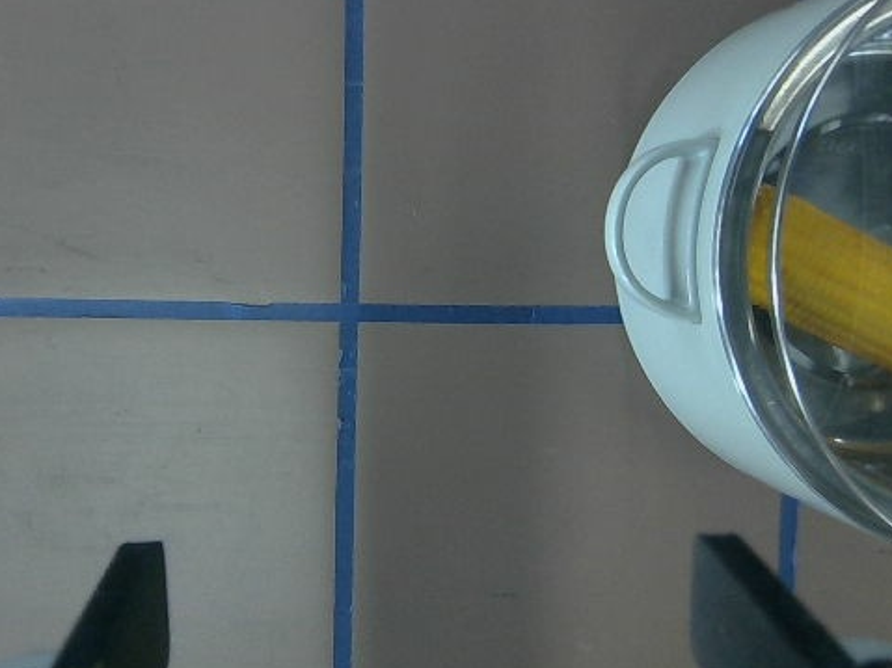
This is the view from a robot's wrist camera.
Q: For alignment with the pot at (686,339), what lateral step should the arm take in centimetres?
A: right: 12.4 centimeters
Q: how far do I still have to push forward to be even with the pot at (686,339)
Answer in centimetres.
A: 19.5 centimeters
